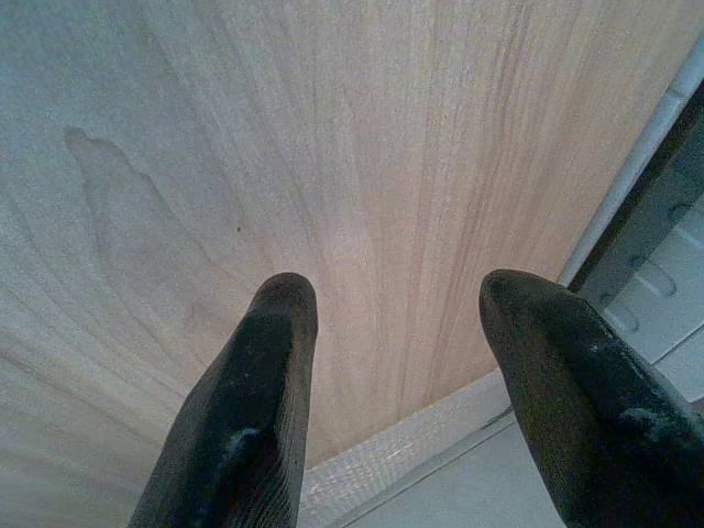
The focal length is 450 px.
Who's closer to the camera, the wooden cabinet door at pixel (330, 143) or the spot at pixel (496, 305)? The spot at pixel (496, 305) is the nearer one.
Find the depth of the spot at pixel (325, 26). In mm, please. It's roughly 120 mm from the lens.
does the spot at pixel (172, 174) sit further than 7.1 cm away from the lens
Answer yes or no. yes
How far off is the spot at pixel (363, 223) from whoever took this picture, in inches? I'd say 7.7 in.
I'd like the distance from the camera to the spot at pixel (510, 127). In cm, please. I'd estimate 19.5 cm.
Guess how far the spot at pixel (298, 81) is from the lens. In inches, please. That's 5.1 in.
